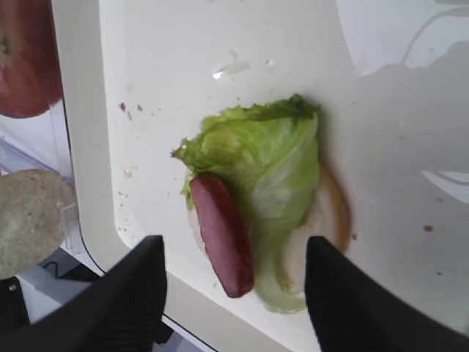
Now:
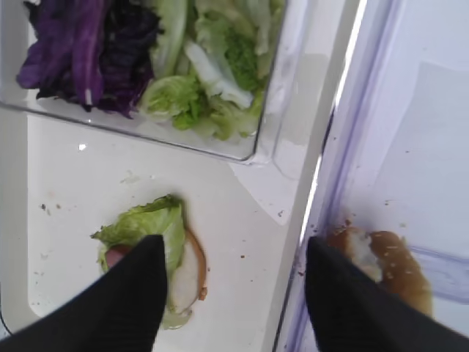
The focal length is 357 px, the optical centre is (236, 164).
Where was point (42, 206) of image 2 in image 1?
[122, 106]
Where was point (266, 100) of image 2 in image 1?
out of view
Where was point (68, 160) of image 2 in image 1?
[148, 34]
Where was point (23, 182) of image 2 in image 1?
[97, 69]
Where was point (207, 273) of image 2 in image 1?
[349, 241]
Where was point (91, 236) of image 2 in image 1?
[171, 154]
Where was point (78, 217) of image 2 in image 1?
[163, 126]
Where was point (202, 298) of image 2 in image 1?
hidden
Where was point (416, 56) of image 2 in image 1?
out of view
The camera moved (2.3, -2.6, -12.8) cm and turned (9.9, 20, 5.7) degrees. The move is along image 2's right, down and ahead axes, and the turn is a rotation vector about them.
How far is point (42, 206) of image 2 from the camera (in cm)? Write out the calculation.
Same point in image 1: (122, 106)
Lens distortion: small
Without the rotation = (122, 106) rotated by (-9.9, -20, -5.7) degrees = (-41, 184)
Disparity in x = -41 - 42 = -83 px
Pixels from centre = -41 - 236 = -277 px
Depth = (focal length * move right - pixels from centre * move ahead) / disparity = (357 * 2.3 - (-277) * (-12.8)) / (-83) = (821.1 - 3545.6) / (-83) = -2724.5 / (-83) = 32.8 cm
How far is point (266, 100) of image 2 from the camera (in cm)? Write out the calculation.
Same point in image 1: out of view, so can't triangulate
Depth by eye ≈ 23.8 cm
